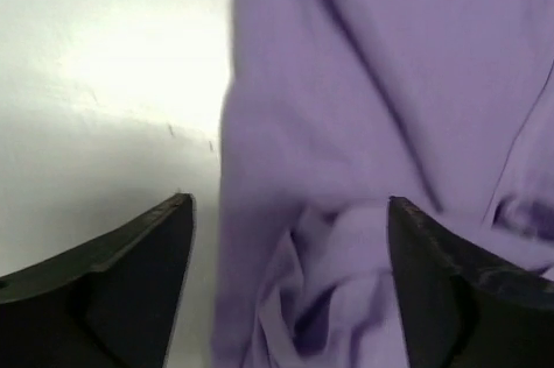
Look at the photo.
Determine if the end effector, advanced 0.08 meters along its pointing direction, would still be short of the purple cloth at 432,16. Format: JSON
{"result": true}
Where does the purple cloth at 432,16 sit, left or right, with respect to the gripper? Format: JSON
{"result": "right"}
